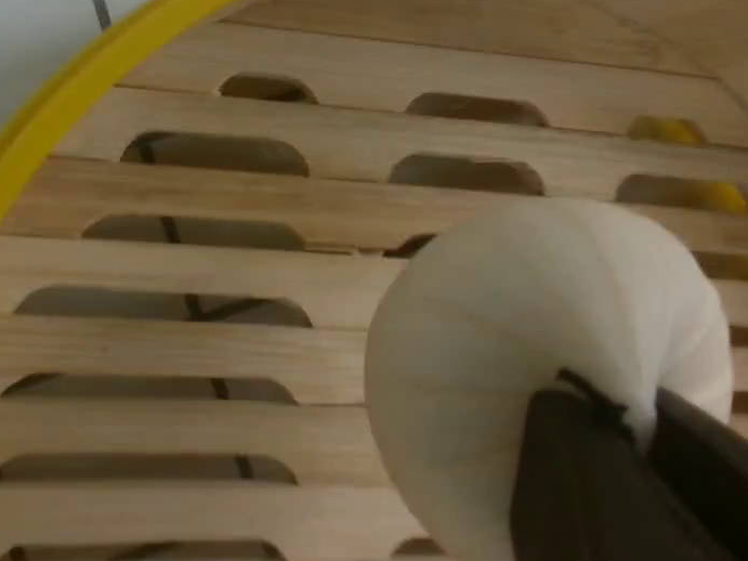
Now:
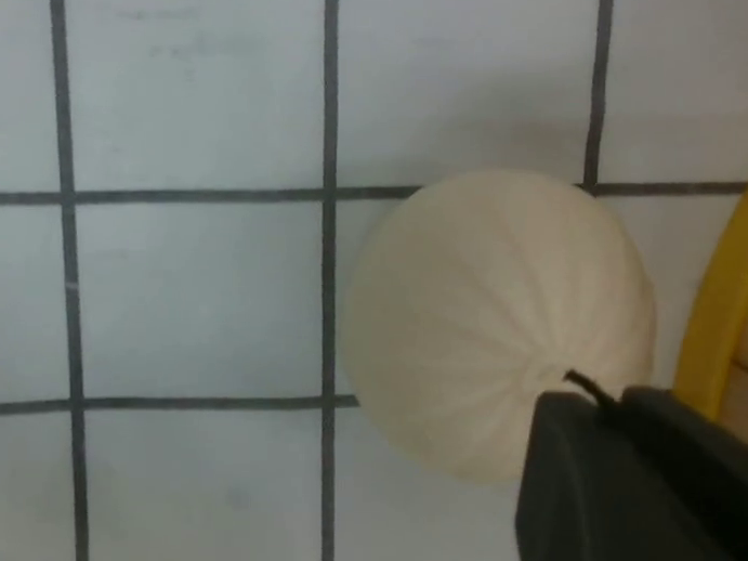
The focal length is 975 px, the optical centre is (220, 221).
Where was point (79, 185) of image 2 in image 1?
out of view
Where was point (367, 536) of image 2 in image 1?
out of view
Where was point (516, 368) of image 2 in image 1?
out of view
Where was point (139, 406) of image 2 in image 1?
out of view
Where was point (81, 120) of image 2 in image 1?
out of view
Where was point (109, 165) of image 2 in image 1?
out of view
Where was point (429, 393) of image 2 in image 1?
out of view
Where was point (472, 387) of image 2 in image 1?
out of view
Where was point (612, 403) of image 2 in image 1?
on the gripper
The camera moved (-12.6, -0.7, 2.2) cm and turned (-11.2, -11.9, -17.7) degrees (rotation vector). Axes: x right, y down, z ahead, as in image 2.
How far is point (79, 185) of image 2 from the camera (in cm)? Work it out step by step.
Same point in image 1: out of view, so can't triangulate
Estimated depth ≈ 17.8 cm
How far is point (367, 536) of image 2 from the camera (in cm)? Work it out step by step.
Same point in image 1: out of view, so can't triangulate
Estimated depth ≈ 19.2 cm
